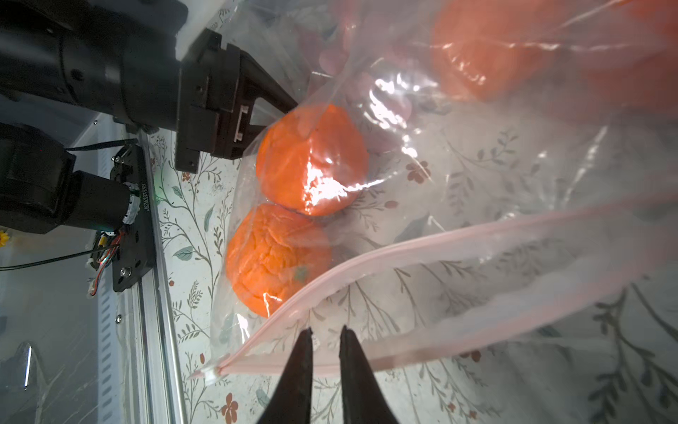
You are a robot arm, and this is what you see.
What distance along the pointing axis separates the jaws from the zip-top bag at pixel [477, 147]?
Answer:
94 millimetres
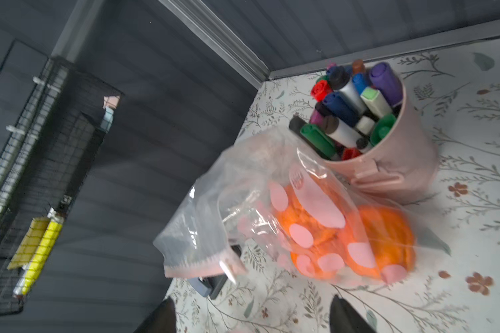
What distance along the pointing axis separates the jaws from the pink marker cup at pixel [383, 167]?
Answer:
115 millimetres
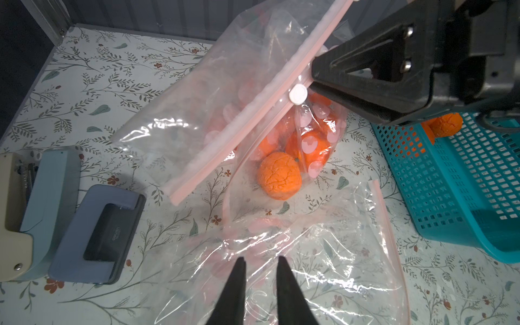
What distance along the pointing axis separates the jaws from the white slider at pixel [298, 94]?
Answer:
85 millimetres
